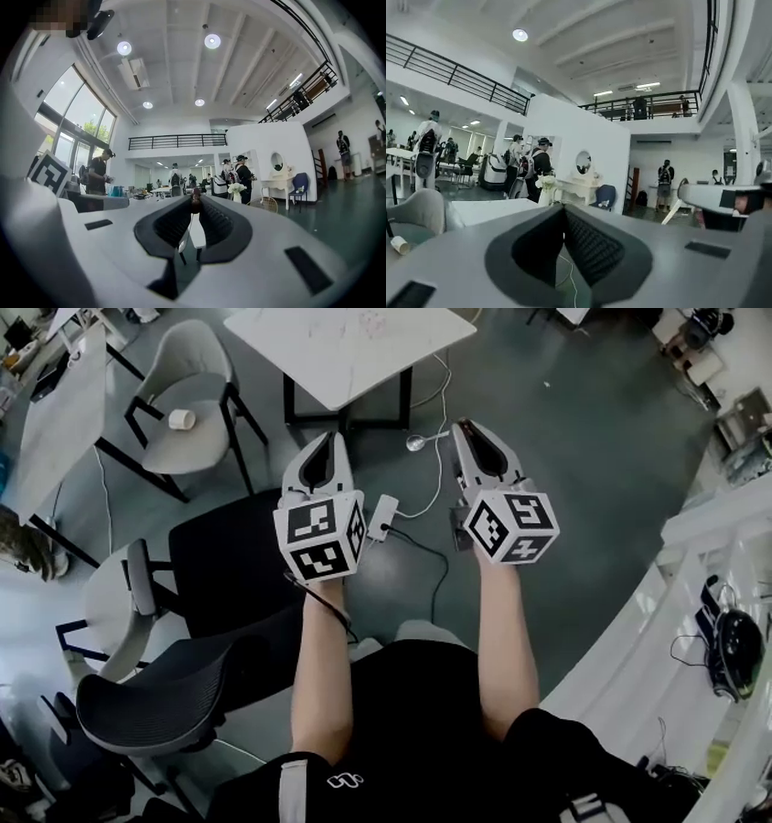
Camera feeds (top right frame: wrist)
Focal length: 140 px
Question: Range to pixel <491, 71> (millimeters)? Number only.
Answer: 3641

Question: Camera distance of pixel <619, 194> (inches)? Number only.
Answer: 108.5

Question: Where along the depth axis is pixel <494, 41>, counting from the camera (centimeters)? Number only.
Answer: 340.2

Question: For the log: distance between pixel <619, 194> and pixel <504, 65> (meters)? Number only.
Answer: 5.480

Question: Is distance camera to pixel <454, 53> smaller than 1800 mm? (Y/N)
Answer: N

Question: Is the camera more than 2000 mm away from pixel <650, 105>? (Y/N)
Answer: Y

